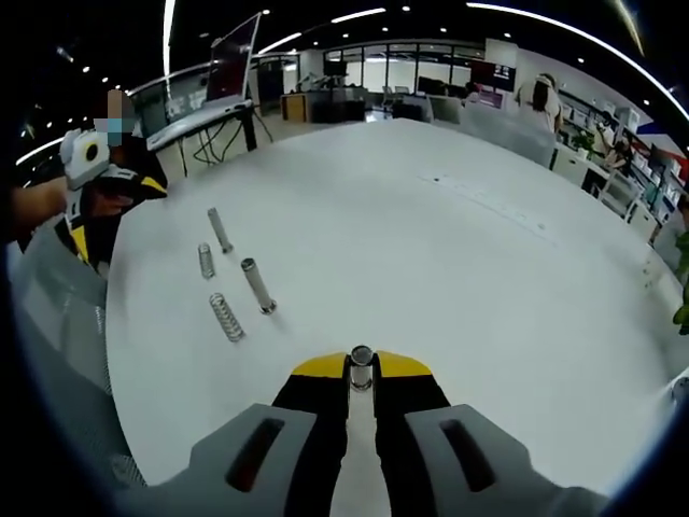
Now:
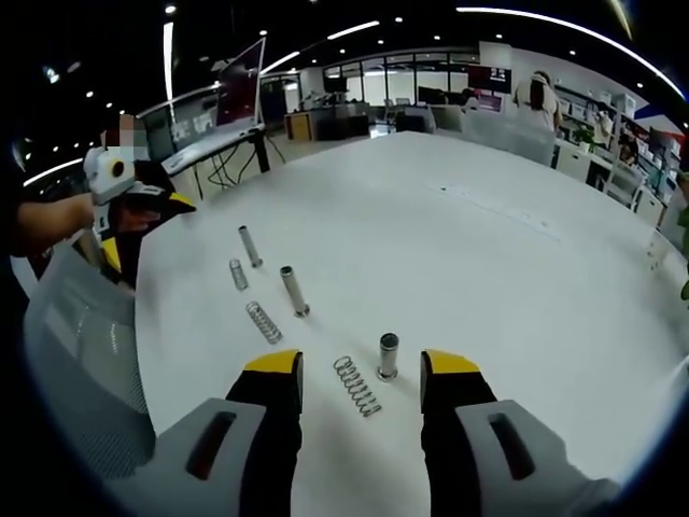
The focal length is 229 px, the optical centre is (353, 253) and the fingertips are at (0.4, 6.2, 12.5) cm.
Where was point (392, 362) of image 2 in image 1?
[365, 374]
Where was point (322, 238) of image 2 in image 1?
[300, 224]
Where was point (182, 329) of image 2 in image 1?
[147, 318]
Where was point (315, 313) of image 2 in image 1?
[281, 310]
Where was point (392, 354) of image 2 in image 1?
[365, 368]
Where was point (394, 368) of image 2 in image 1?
[368, 379]
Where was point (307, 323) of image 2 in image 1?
[273, 321]
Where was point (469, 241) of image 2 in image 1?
[462, 239]
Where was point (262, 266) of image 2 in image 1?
[232, 252]
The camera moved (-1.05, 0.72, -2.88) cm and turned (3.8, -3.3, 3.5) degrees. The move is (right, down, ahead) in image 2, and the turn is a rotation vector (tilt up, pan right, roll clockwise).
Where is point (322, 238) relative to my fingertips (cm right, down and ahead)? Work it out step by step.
In image 1: (300, 224)
Lens distortion: too large to triangulate
Estimated depth ≈ 32.8 cm
Right of the camera = (x − centre x) × depth / focal length = (322 − 353) × 32.8 / 229 = -4.4 cm
Down from the camera = (y − centre y) × depth / focal length = (238 − 253) × 32.8 / 229 = -2.1 cm
From the fingertips = (right, down, depth) − fingertips = (-4.4, -2.1, 32.8) − (0.4, 6.2, 12.5) = (-4.8, -8.3, 20.3) cm
Would the fingertips close on that exact spot? no
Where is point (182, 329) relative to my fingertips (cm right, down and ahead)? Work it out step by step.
In image 1: (147, 318)
Lens distortion: too large to triangulate
Estimated depth ≈ 20.8 cm
Right of the camera ≈ -20.7 cm
Down from the camera ≈ 9.1 cm
From the fingertips = (right, down, depth) − fingertips = (-20.7, 9.1, 20.8) − (0.4, 6.2, 12.5) = (-21.1, 2.9, 8.3) cm
Would the fingertips close on that exact spot? no
